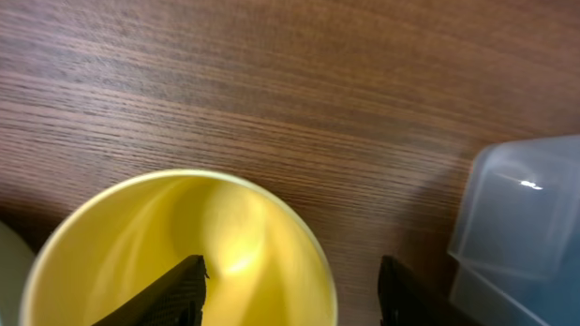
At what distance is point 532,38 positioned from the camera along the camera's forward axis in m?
0.19

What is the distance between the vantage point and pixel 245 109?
0.559 feet

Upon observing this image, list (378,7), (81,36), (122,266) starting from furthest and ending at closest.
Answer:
1. (378,7)
2. (81,36)
3. (122,266)

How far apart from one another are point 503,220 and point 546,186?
38mm

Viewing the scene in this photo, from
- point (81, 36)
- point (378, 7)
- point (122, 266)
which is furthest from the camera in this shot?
point (378, 7)

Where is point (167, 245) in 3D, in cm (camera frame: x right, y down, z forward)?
(-6.0, 4.1, 15.0)

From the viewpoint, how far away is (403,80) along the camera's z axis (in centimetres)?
18.2

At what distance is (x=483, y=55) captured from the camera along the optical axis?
0.618 feet

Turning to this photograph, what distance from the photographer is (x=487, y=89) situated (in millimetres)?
190

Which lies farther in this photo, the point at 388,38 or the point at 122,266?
the point at 388,38

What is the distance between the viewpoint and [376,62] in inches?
7.06

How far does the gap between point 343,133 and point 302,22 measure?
0.222 feet

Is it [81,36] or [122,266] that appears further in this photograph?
[81,36]

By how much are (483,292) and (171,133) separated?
0.716 ft

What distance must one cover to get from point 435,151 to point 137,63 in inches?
7.05

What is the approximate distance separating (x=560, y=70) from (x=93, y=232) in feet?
0.90

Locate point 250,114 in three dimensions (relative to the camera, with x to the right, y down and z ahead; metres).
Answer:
(-0.022, -0.027, 0.171)

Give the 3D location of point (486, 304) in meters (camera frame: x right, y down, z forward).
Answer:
(0.129, 0.093, 0.196)

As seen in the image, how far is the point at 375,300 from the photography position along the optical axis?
187 mm

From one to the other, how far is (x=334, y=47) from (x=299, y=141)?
0.192 feet

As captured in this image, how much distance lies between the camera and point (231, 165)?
0.17 meters

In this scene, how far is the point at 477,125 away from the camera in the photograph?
0.19 metres

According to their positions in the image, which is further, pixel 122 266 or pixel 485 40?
pixel 485 40
